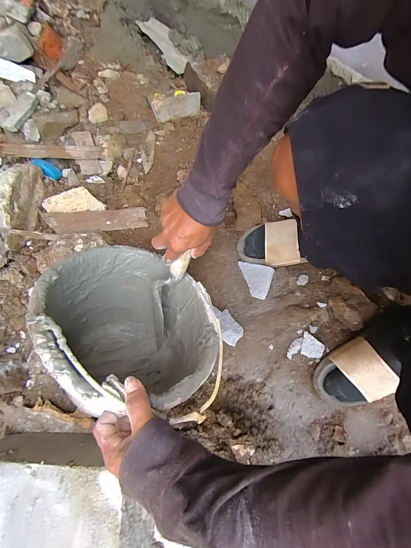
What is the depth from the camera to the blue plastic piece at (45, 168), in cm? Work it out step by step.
Edge pixels: (32, 158), (60, 179)
True size parallel to the image plane ≈ 7.9 cm
Apparent size = √((60 - 32)² + (179 - 158)²) = 35 px
Focal length ≈ 260 px
Distance from the camera = focal length × true size / apparent size = 260 × 7.9 / 35 = 58.7 cm
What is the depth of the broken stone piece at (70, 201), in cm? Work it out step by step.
Edge pixels: (43, 208), (105, 204)
True size parallel to the image plane ≈ 13.8 cm
Apparent size = √((105 - 43)² + (208 - 204)²) = 62 px
Distance from the camera = focal length × true size / apparent size = 260 × 13.8 / 62 = 57.9 cm
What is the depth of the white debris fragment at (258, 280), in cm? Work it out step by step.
Edge pixels: (238, 264), (274, 273)
True size parallel to the image plane ≈ 8.5 cm
Apparent size = √((274 - 238)² + (273 - 264)²) = 37 px
Distance from the camera = focal length × true size / apparent size = 260 × 8.5 / 37 = 59.7 cm
